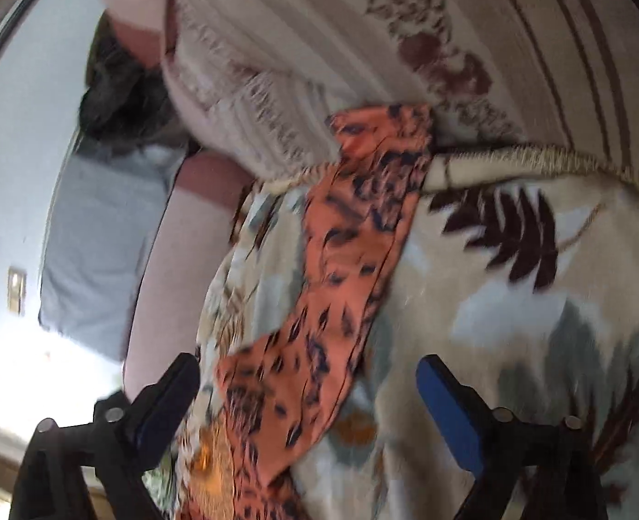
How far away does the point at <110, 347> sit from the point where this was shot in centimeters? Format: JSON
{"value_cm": 63.3}
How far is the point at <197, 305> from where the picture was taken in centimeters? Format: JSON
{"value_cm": 58.0}
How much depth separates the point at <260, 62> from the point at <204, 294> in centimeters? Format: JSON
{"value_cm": 29.7}
